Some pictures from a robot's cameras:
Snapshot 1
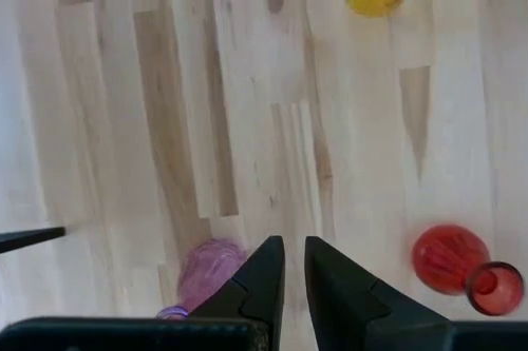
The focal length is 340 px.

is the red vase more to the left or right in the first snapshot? right
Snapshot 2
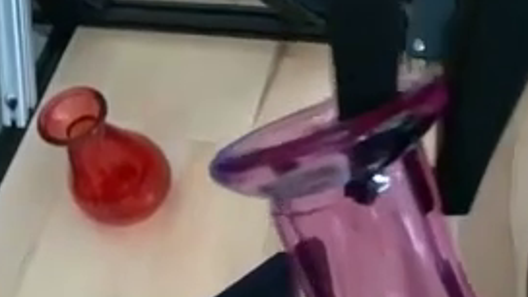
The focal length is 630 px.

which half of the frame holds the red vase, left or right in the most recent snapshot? left
